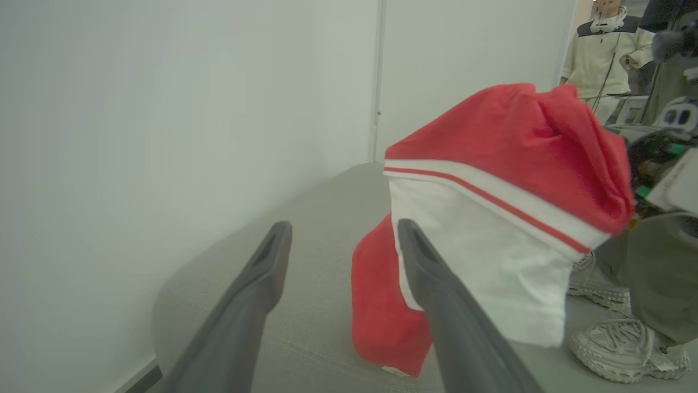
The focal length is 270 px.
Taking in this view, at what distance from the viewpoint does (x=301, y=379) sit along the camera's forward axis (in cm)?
34.6

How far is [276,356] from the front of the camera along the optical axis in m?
0.362

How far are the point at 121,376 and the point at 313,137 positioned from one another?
2.991ft

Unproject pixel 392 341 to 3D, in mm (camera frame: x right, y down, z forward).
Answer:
(38, 125, 244)

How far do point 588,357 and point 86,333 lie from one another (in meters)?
1.144

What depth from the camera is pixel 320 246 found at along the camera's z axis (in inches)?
21.28

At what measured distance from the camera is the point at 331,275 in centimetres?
45.4

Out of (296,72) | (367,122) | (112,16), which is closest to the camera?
(112,16)

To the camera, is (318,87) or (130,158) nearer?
(130,158)

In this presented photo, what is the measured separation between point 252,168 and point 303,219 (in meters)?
0.269

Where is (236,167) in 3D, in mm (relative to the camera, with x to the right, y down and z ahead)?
(-322, -109, 741)

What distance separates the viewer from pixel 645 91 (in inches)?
66.10

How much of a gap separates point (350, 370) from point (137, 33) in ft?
2.148

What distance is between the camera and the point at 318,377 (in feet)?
1.114

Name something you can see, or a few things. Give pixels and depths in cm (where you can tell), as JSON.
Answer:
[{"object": "seat", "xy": [305, 338], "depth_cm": 36.4}, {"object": "hanging clothing", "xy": [507, 164]}, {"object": "person", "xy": [600, 54], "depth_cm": 184.5}]

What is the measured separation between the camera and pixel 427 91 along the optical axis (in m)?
1.192

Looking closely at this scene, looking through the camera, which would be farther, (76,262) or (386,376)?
(76,262)

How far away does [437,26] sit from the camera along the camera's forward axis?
1.140 meters
